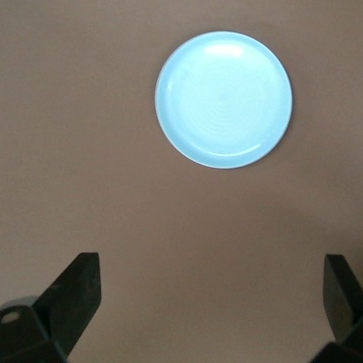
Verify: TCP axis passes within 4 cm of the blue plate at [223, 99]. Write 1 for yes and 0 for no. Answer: 0
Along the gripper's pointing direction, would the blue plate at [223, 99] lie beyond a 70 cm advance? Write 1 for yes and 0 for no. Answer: 0
